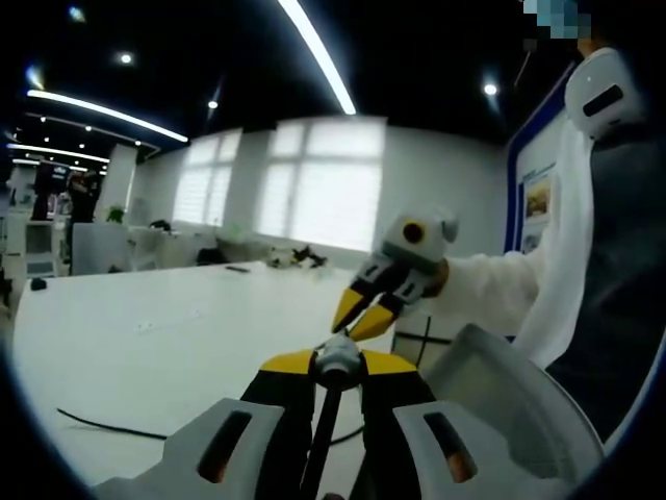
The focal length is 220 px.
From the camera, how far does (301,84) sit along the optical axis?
2190 millimetres

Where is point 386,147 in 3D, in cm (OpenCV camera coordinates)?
(58.6, -122.5, 231.5)

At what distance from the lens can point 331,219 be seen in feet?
8.257

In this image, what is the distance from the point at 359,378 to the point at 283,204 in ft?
8.946

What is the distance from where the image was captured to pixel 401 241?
0.839 feet

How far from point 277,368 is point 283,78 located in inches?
120.07

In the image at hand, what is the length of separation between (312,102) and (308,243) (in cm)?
194.1

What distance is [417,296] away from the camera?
225mm

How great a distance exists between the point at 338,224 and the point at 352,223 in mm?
157

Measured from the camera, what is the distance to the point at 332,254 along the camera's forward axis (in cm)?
253.2

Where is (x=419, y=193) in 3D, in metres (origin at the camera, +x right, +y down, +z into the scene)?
(0.924, -0.656, 2.252)

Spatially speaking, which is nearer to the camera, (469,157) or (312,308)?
(312,308)

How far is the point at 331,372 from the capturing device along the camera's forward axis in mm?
84

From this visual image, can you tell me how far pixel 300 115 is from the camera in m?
2.553

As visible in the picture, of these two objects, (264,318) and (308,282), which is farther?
(308,282)

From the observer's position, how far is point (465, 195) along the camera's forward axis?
2.113 m

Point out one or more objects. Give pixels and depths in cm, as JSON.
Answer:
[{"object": "gland", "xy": [338, 355], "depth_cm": 9.1}]

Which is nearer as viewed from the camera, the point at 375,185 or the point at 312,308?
the point at 312,308
